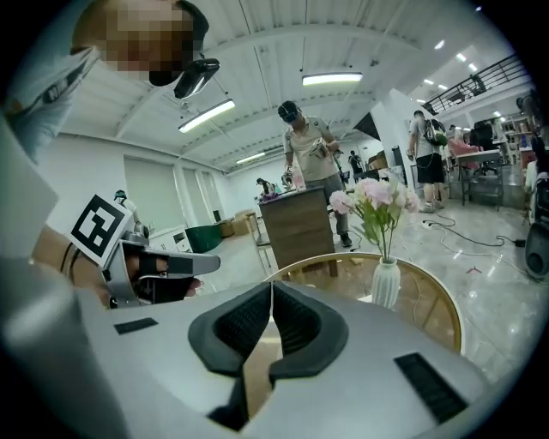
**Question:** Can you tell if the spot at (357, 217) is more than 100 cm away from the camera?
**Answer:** Yes.

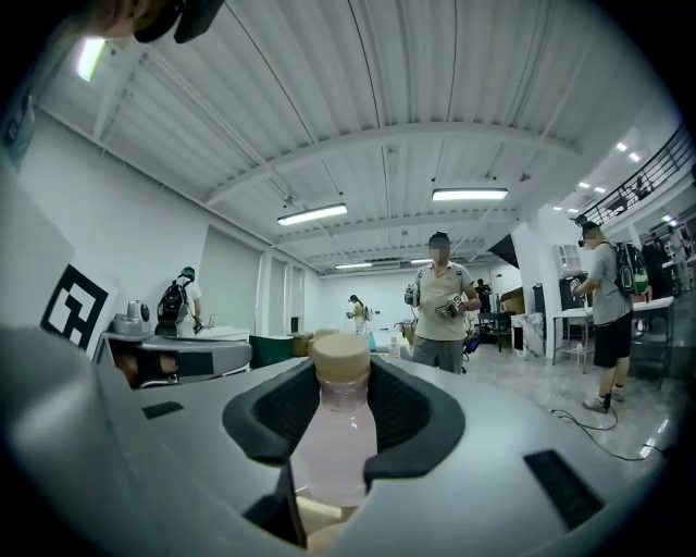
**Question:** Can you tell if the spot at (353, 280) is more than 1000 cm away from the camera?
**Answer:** No.

